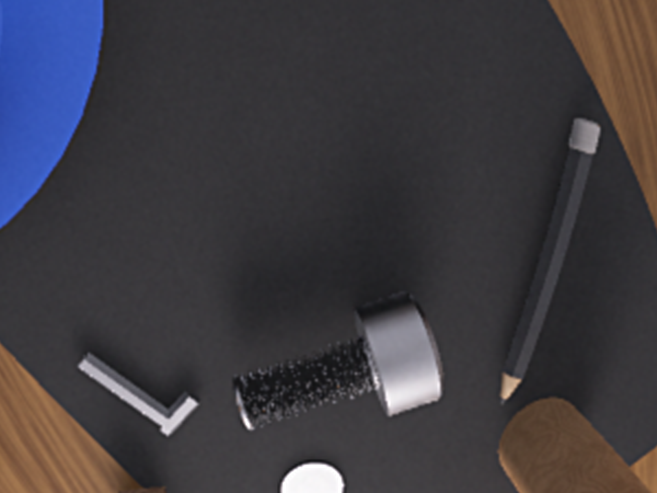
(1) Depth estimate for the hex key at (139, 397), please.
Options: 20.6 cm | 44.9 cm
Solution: 20.6 cm
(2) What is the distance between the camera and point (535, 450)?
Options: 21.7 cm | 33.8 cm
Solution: 21.7 cm
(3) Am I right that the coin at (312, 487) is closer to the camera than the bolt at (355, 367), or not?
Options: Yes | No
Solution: No
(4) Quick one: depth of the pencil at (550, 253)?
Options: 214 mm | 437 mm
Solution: 214 mm
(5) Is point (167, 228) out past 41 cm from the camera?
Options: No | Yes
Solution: No
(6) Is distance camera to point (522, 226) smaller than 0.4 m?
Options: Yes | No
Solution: Yes
